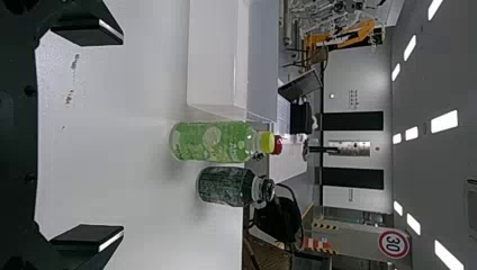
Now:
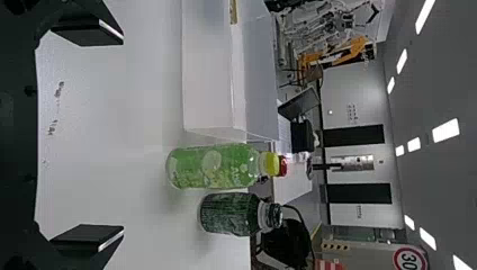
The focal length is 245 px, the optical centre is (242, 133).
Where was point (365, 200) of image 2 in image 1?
[357, 185]
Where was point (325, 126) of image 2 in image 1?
[325, 109]
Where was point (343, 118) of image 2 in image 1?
[344, 103]
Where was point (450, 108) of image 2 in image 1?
[452, 99]
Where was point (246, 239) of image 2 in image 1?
[240, 209]
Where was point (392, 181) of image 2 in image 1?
[385, 168]
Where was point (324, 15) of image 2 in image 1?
out of view
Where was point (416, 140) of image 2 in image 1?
[414, 129]
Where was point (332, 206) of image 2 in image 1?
[325, 188]
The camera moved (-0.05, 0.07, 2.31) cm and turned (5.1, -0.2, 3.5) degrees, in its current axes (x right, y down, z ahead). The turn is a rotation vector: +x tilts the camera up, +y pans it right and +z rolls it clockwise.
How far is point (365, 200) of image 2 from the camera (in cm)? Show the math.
In image 1: (357, 185)
Lens distortion: small
Corrected for the turn = (357, 185) rotated by (-5.1, 0.2, -3.5) degrees = (364, 201)
Shift in x = 364 - 365 = -1 px, too small to triangulate
Depth by eye: about 759.1 cm
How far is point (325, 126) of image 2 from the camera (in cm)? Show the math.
In image 1: (325, 109)
Lens distortion: small
Corrected for the turn = (325, 109) rotated by (-5.1, 0.2, -3.5) degrees = (325, 126)
Shift in x = 325 - 325 = 0 px, too small to triangulate
Depth by eye: about 775.9 cm
